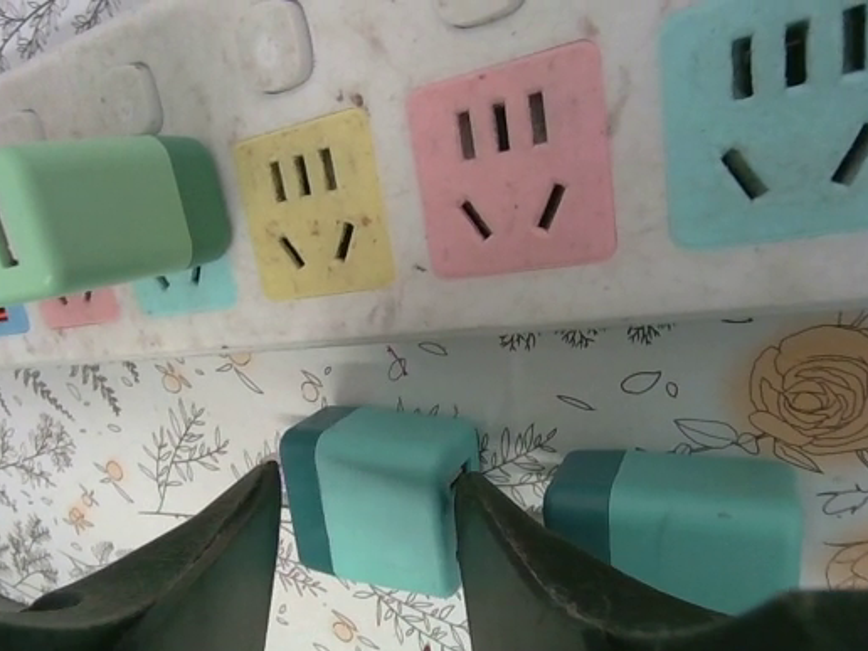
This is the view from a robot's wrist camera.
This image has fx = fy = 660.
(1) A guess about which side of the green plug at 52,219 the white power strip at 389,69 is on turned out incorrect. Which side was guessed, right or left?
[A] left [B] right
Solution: [A]
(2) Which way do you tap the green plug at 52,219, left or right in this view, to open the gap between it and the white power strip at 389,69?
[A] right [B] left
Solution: [B]
